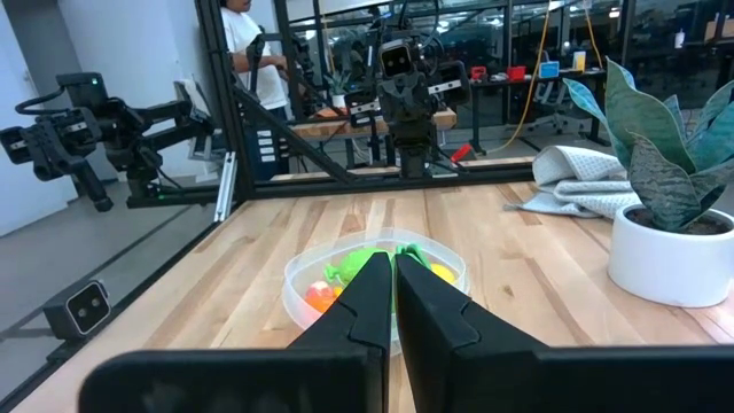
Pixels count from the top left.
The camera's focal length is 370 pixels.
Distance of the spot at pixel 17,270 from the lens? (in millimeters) 2355 mm
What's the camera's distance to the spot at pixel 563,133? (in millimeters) 4014 mm
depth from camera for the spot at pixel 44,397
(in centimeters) 32.4 cm
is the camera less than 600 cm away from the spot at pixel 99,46 Yes
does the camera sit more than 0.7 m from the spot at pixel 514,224 No
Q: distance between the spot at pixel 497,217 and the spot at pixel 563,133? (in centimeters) 401.6 cm
